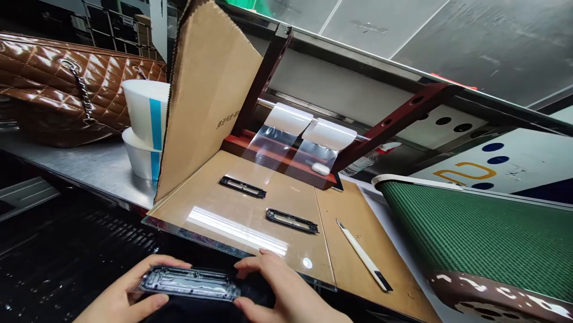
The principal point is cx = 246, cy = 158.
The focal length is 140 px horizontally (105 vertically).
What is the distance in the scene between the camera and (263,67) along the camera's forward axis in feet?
1.08

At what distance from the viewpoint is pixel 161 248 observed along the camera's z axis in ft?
1.66

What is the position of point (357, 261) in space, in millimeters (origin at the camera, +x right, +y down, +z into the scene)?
(227, 278, 284)

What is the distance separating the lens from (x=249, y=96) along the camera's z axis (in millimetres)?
385

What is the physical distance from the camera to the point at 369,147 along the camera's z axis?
0.39m

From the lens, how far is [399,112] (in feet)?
1.11

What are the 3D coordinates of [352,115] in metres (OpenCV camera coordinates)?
(0.382, -0.210, 0.500)

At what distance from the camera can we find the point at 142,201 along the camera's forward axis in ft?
0.85

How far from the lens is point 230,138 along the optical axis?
0.46 metres

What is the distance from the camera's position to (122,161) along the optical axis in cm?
32.4

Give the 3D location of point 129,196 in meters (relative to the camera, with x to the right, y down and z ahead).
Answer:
(-0.221, 0.093, 0.261)

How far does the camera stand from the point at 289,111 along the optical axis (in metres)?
0.38
